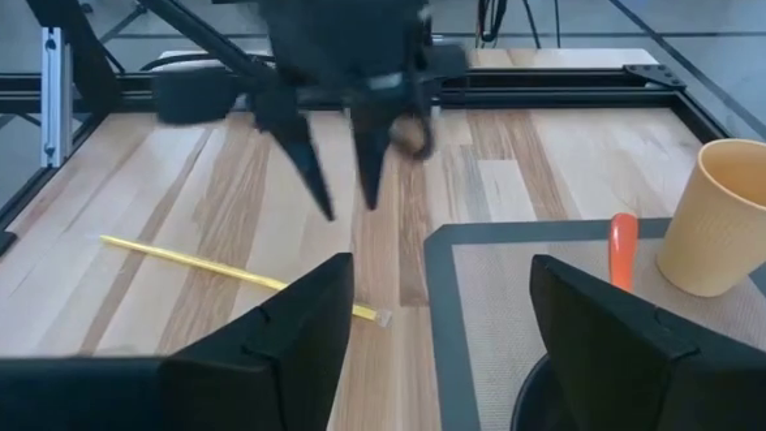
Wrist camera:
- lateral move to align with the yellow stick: Left by 0.039 metres.
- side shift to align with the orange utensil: Right by 0.116 metres.
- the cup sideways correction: Right by 0.206 metres.
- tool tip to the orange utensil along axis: 0.125 metres.
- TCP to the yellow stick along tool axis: 0.177 metres.
